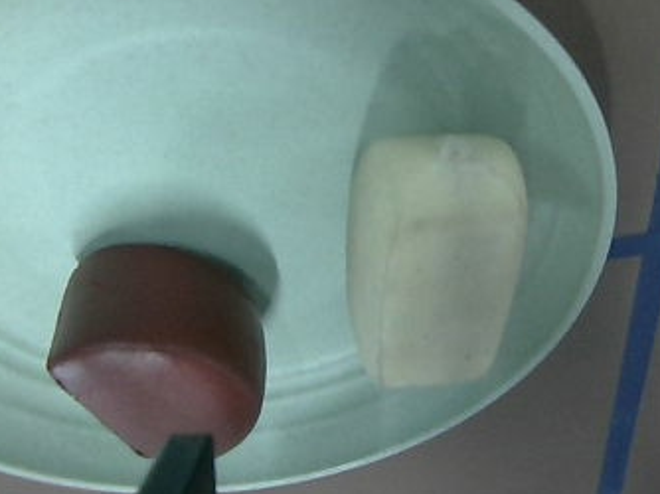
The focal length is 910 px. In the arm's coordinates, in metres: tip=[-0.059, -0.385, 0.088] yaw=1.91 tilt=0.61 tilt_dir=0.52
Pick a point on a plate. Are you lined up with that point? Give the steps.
Plate: pixel (166, 68)
Going straight down, the gripper lands at: (433, 242)
Error right in the picture ≈ -0.056 m
Error up in the picture ≈ 0.026 m
Picture right, in the arm's axes = (cos(yaw), sin(yaw)) = (cos(1.91), sin(1.91)) = (-0.333, 0.943)
Picture up, in the arm's axes = (-sin(yaw), cos(yaw)) = (-0.943, -0.333)
Move = error right × picture right + error up × picture up = -0.056 × (-0.333, 0.943) + 0.026 × (-0.943, -0.333) = (-0.006, -0.061) m
Goal = tip + move = (-0.059, -0.385) + (-0.006, -0.061) = (-0.065, -0.446) m
Length of the move = √((-0.006)² + (-0.061)²) = 0.061 m
Lined up (within 0.02 m)? 0.061 ≥ 0.02, so no
